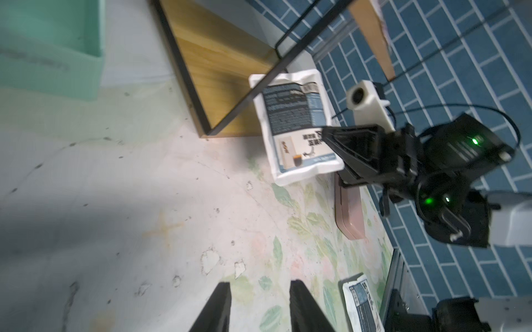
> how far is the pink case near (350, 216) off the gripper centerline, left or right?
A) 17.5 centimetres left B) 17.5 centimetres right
B
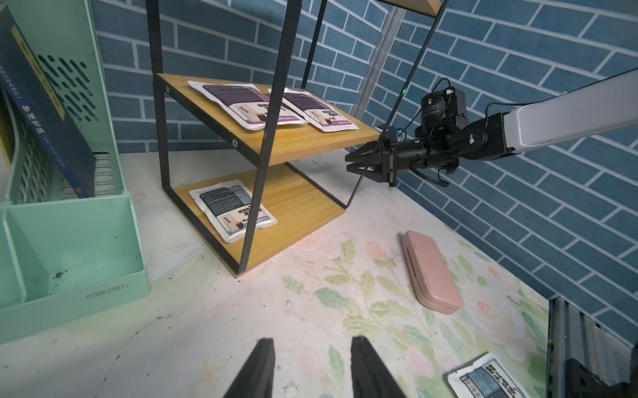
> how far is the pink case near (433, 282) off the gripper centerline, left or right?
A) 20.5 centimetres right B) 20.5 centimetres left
A
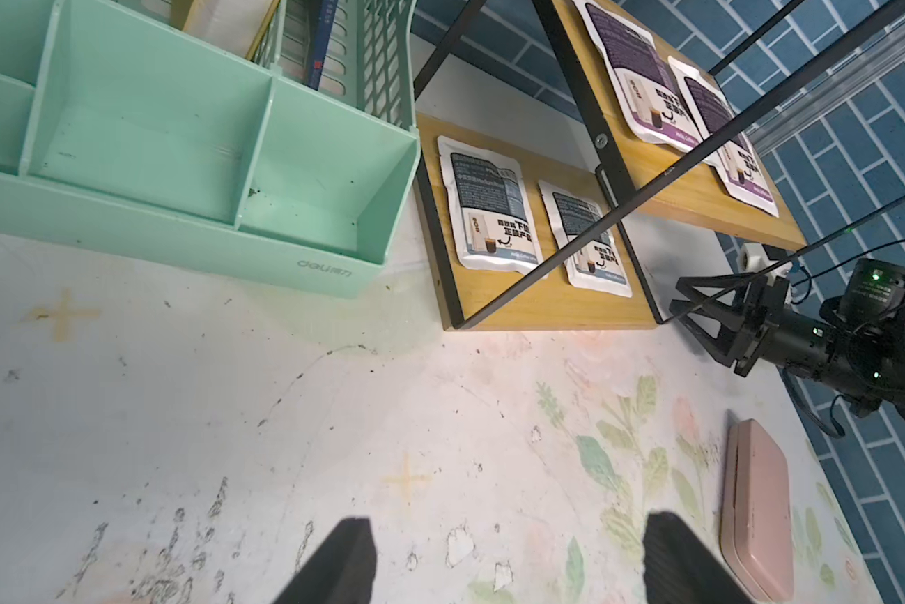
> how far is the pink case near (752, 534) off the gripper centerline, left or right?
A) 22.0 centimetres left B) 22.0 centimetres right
B
